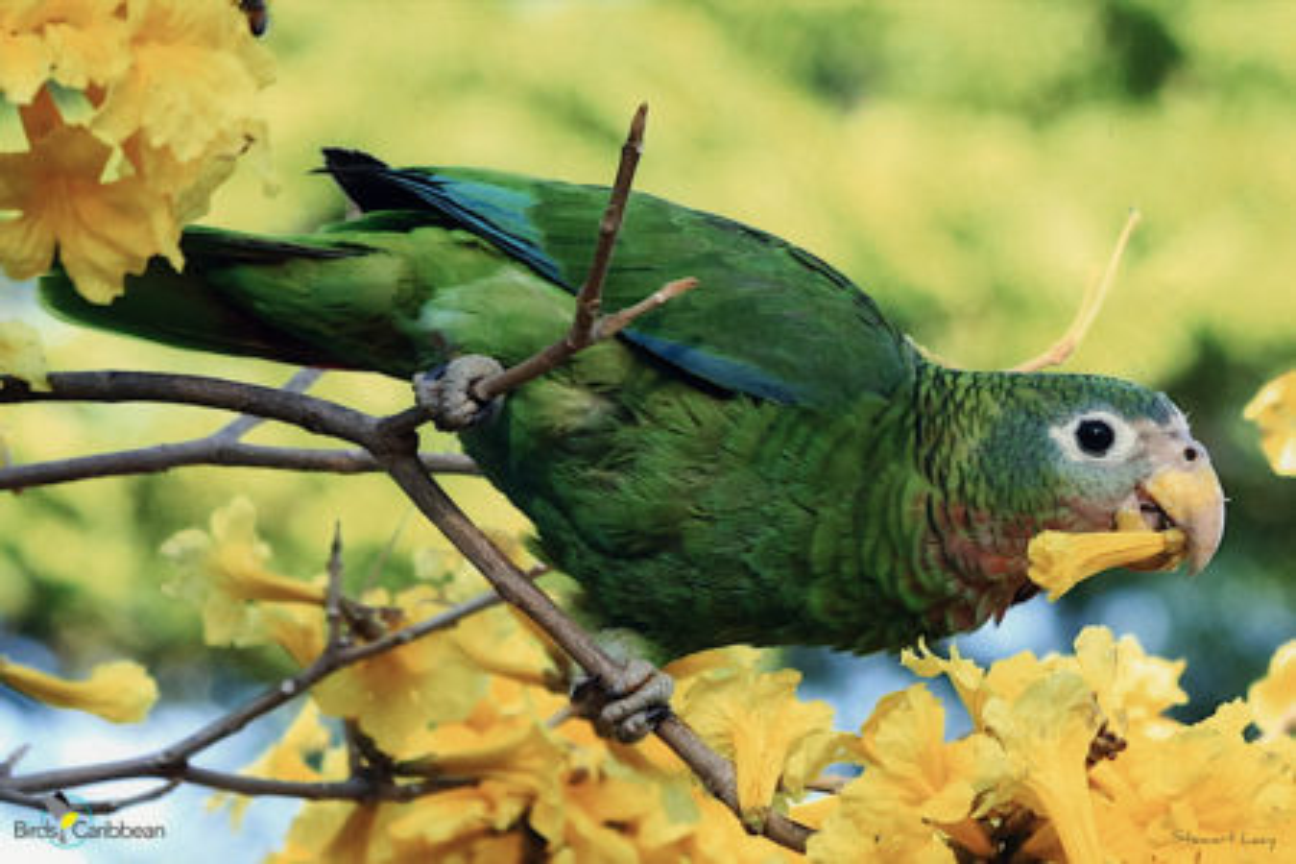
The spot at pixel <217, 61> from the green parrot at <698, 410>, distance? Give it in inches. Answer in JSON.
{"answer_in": 7.2}
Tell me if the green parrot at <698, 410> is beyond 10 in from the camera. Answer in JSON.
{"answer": true}
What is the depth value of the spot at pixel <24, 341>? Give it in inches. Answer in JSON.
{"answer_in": 17.4}
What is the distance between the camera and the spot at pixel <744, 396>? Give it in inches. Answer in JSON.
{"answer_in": 23.0}
